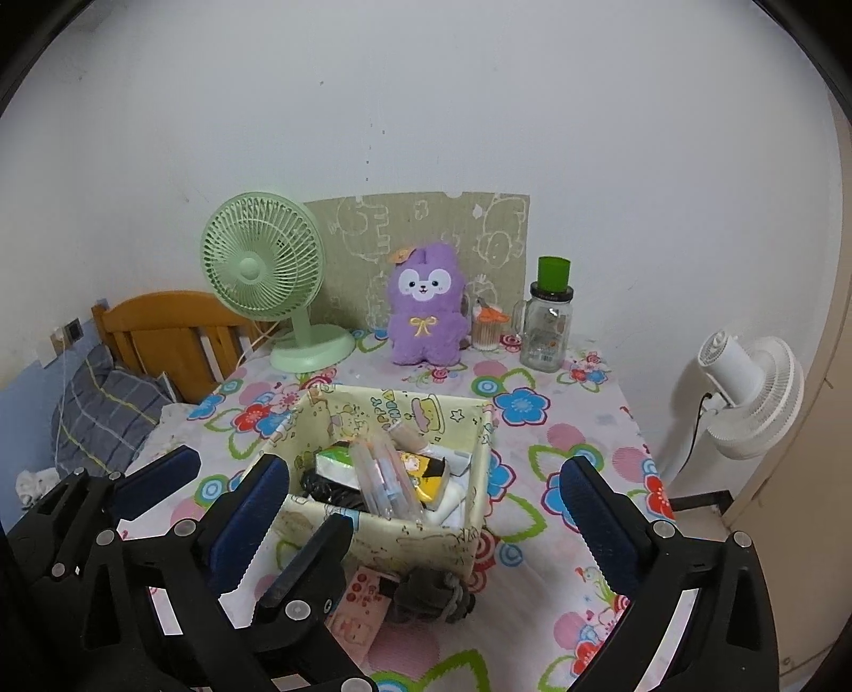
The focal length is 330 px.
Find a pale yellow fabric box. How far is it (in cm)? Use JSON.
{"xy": [469, 511], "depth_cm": 22.0}
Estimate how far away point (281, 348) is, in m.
0.599
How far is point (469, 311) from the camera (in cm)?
62.8
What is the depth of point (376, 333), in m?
0.675
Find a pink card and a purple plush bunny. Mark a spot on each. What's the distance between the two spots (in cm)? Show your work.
Pink card: pixel (360, 599), depth: about 21.9 cm
Purple plush bunny: pixel (425, 307), depth: about 53.4 cm
Difference across the image: about 29.4 cm
Depth difference = 53.4 - 21.9 = 31.5 cm
Total distance = sqrt(difference across the image^2 + depth difference^2) = sqrt(29.4^2 + 31.5^2) = 43.1 cm
